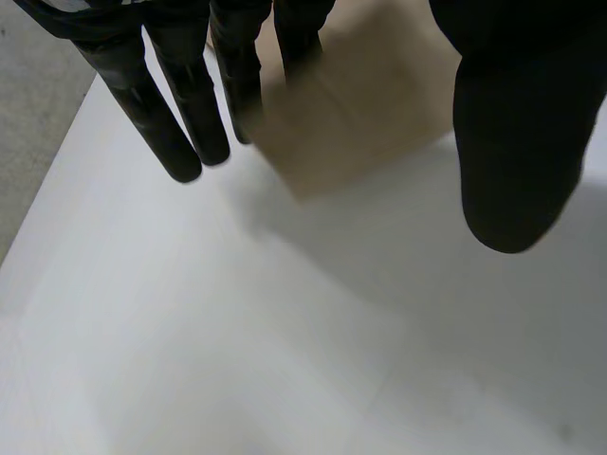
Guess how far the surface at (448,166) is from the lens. 15.1 centimeters
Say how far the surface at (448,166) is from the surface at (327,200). 5.4 centimeters
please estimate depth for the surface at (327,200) 17.4 centimeters
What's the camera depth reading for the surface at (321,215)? 17.4 centimeters
